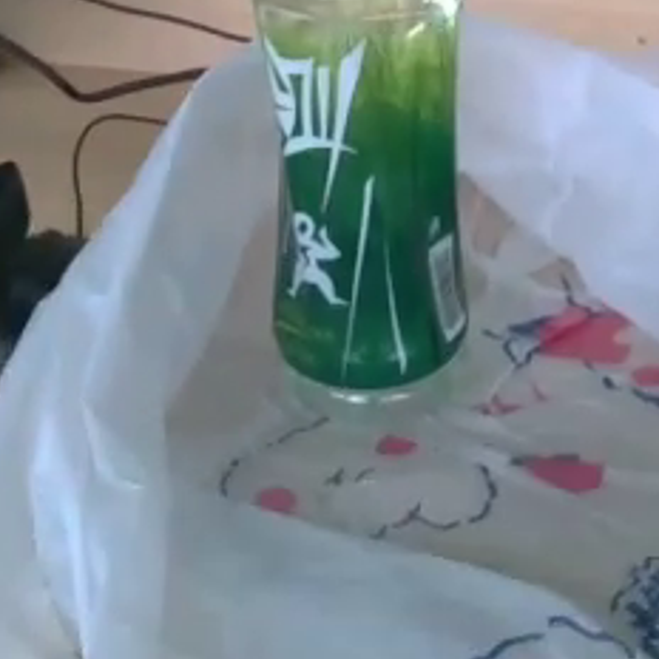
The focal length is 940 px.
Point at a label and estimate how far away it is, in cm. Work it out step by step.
Location: (370, 299)
Endpoints: (283, 201), (456, 195)
Span in the image = sqrt((456 - 283)**2 + (201 - 195)**2) = 173 px
Actual span ~ 5.6 cm
Depth = focal length * actual span / span in the image = 940 * 5.6 / 173 = 30.4 cm
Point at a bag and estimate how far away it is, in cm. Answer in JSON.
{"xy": [586, 535], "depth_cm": 28.0}
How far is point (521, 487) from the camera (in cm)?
29.8
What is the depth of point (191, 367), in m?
0.315
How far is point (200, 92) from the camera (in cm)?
32.2
